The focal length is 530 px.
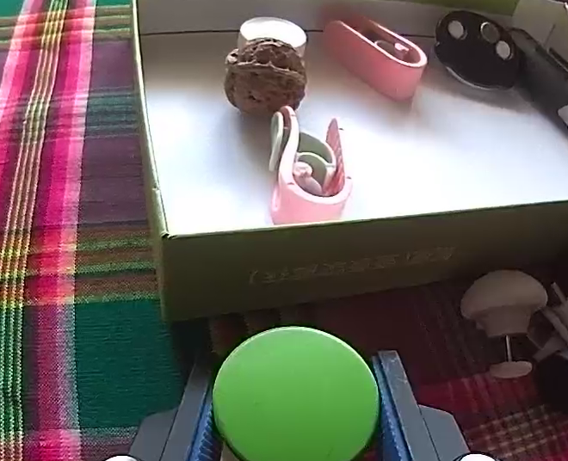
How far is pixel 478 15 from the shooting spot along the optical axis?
0.232m

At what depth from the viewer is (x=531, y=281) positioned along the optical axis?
140 millimetres

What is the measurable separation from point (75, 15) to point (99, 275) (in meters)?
0.148

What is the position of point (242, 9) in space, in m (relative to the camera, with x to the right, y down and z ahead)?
(-0.019, -0.098, 0.221)

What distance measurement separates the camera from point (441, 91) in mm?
227

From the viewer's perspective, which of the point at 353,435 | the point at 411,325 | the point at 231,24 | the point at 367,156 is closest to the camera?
the point at 353,435

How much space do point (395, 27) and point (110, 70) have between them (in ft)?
0.454

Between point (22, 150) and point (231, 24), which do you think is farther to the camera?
point (231, 24)

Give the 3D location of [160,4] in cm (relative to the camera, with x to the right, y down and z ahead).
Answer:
(-5.3, -9.6, 20.8)

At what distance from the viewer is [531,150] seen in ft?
0.701

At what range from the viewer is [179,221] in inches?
6.17

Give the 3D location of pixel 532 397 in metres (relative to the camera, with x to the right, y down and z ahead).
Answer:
(0.074, 0.050, 0.140)

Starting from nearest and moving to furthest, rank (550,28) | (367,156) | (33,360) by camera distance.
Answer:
(33,360) < (367,156) < (550,28)

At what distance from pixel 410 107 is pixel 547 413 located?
13.3 centimetres

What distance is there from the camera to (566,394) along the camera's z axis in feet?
0.434

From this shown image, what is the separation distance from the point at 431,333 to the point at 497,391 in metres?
0.027

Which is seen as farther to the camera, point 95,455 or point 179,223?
point 179,223

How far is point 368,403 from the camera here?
0.324 ft

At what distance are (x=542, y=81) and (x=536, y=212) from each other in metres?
0.126

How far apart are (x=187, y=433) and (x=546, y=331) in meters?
0.115

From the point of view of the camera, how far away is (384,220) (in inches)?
4.81

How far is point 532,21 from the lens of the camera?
26.3cm

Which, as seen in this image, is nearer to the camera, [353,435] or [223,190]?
[353,435]
